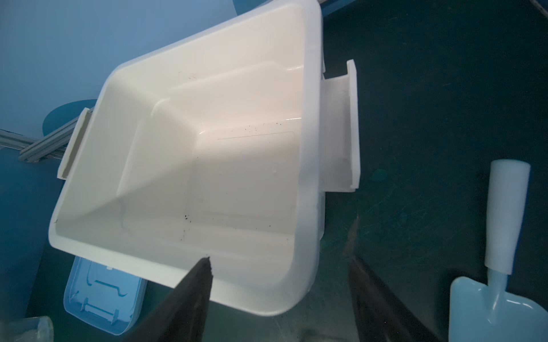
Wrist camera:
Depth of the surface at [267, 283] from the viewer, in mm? 117 millimetres
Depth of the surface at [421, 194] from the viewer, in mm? 236 millimetres
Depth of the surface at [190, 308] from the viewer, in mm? 69 millimetres
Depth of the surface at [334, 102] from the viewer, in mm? 157 millimetres
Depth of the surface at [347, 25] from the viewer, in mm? 351 millimetres
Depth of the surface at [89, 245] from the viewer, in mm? 192 millimetres
